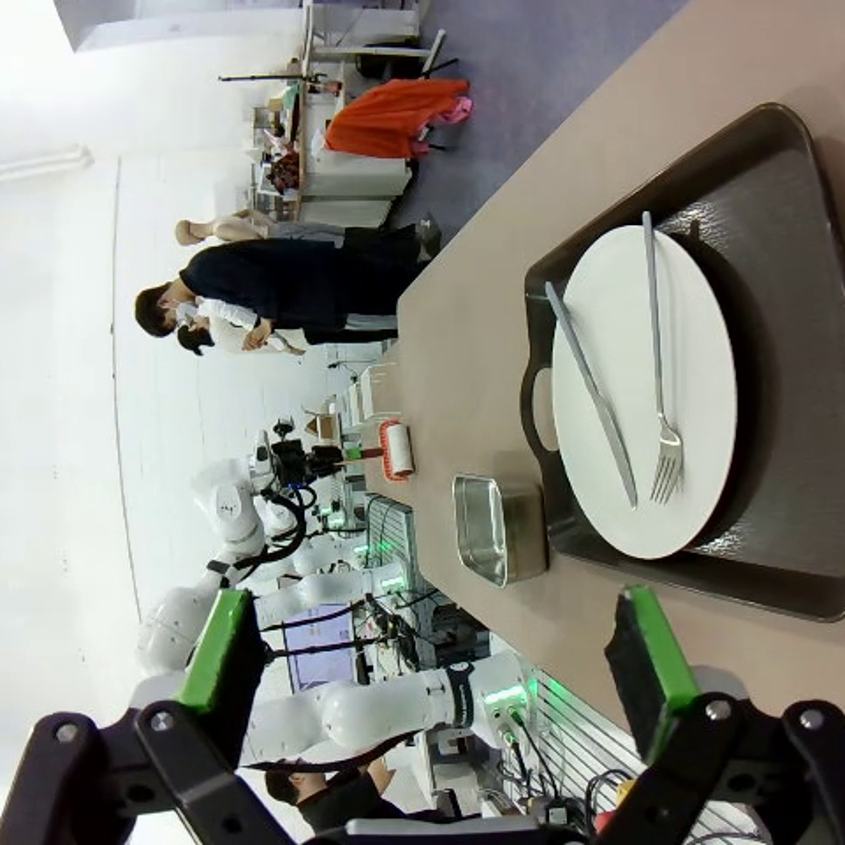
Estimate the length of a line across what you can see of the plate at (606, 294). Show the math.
Real size ≈ 23.7 cm
Edge pixels: (645, 252), (645, 557)
Size in pixels = 557 - 252 = 305 px
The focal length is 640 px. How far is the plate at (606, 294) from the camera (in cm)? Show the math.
Depth = focal length * real size / size in pixels = 640 * 23.7 / 305 = 49.7 cm
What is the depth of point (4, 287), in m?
3.434
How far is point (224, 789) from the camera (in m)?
0.078
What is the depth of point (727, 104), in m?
0.366
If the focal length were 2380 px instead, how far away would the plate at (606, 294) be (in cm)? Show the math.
Depth = focal length * real size / size in pixels = 2380 * 23.7 / 305 = 184.9 cm
